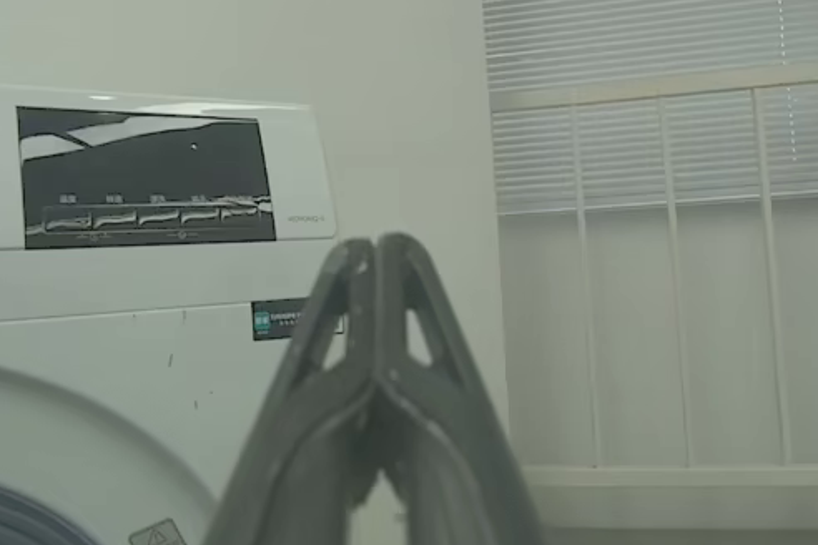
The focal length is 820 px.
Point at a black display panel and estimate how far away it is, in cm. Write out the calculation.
Pixel: (145, 178)
Edge pixels: (20, 178), (265, 171)
Span in the image = √((265 - 20)² + (178 - 171)²) = 245 px
Physical span ≈ 14.5 cm
Distance = focal length · physical span / span in the image = 820 · 14.5 / 245 = 48.5 cm
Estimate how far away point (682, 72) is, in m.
1.53
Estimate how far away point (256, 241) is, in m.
0.52
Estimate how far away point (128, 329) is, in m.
0.47
